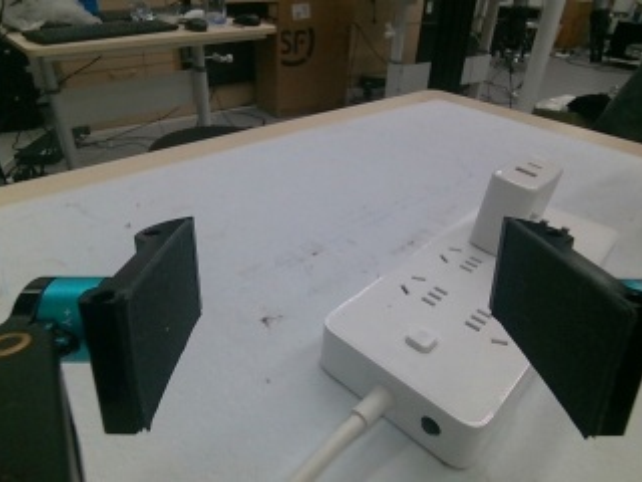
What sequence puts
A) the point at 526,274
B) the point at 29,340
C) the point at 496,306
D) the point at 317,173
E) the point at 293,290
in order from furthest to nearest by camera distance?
the point at 317,173, the point at 293,290, the point at 496,306, the point at 526,274, the point at 29,340

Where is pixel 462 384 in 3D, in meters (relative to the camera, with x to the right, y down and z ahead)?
(0.060, 0.062, 0.188)

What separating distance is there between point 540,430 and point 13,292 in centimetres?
30.9

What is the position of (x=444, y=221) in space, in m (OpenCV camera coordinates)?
(0.101, -0.016, 0.363)

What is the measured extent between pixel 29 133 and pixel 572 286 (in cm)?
280.2

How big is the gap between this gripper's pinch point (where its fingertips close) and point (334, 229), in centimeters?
23.4

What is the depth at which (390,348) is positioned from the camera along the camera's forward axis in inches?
8.00

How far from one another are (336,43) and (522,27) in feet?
3.963

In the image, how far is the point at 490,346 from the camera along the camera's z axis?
20.8 centimetres

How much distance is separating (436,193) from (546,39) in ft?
6.673

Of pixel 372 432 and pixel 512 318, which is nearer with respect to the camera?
pixel 512 318

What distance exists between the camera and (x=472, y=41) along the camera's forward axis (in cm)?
251.7

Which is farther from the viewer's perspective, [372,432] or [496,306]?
[372,432]

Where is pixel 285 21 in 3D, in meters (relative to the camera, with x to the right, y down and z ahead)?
(-0.201, -1.239, 2.443)

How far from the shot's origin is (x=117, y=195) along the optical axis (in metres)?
0.377

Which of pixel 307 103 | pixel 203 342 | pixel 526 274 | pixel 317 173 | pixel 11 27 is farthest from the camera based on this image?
pixel 307 103

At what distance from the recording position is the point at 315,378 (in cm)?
22.4

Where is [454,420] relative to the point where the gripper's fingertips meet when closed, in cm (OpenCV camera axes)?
(4.7, 7.0, 6.4)

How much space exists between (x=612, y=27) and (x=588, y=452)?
3.663 meters

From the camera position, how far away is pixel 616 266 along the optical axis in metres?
0.321

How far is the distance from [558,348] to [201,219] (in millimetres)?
302

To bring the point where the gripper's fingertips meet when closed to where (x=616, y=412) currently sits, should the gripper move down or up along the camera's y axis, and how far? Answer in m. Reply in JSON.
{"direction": "down", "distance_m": 0.027}

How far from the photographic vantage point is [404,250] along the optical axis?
0.327m

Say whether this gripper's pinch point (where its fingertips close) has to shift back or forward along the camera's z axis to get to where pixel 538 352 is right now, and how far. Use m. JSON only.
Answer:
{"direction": "back", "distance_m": 0.019}

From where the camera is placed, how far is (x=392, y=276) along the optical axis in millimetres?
250

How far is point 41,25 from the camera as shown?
1.291 meters

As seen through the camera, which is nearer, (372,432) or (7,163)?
(372,432)
